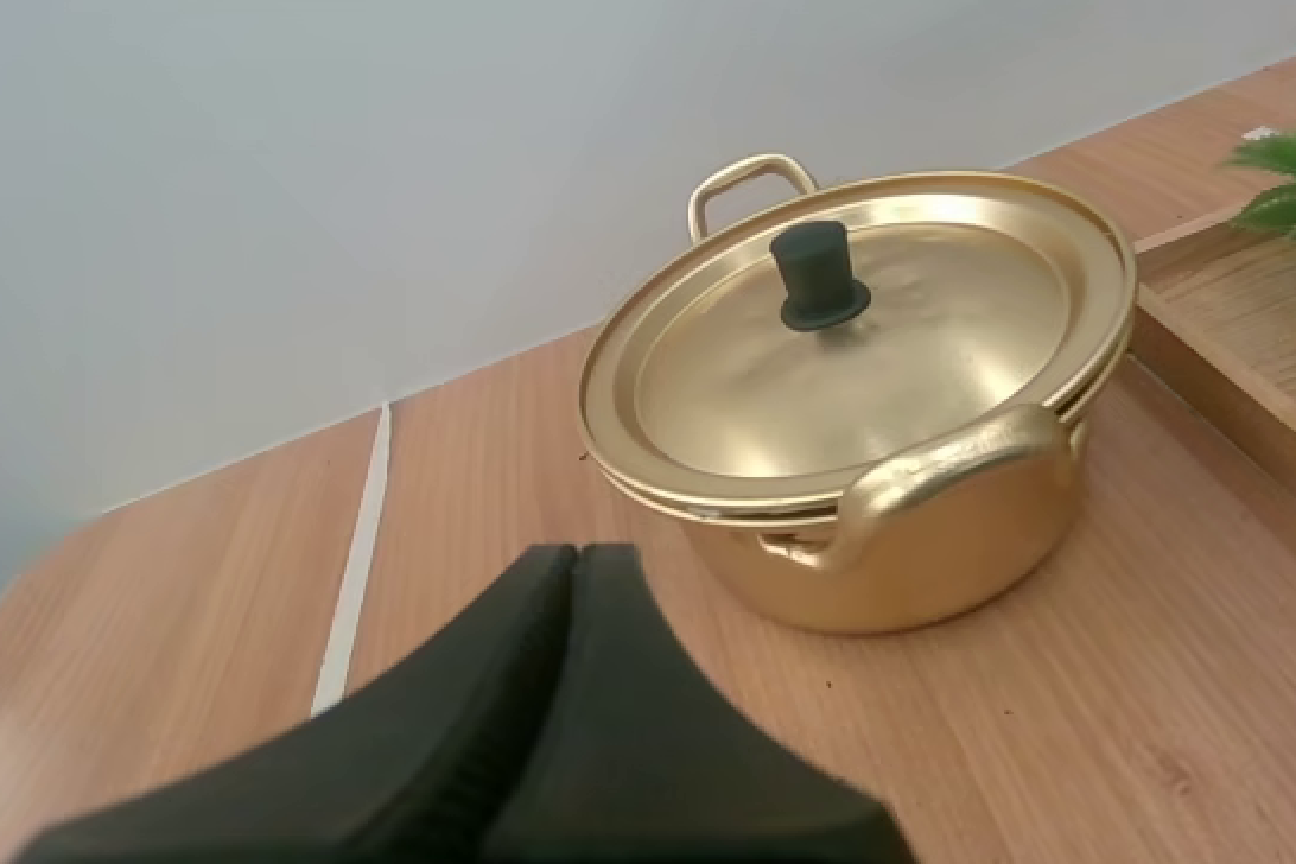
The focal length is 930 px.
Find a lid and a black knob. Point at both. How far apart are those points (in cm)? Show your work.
Lid: at (784, 359), depth ≈ 27.0 cm
Black knob: at (810, 252), depth ≈ 26.5 cm
Gap across the image ≈ 3.1 cm
Depth gap = 27.0 - 26.5 = 0.5 cm
Straight-line distance = sqrt(gap across the image^2 + depth gap^2) = sqrt(3.1^2 + 0.5^2) = 3.1 cm
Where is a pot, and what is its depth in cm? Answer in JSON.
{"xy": [853, 385], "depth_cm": 25.1}
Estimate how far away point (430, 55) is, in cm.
42.0
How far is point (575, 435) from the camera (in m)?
0.42
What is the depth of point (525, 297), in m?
0.49
